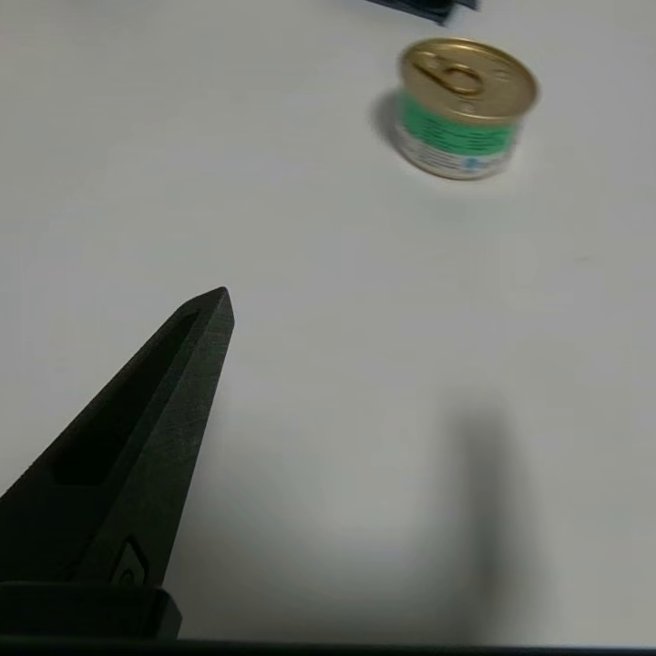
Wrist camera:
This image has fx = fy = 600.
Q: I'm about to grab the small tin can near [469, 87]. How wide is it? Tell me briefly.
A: The real width of the small tin can near [469, 87] is roughly 6.0 cm.
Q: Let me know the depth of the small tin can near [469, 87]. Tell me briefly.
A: The small tin can near [469, 87] sits 28.1 cm from the camera.
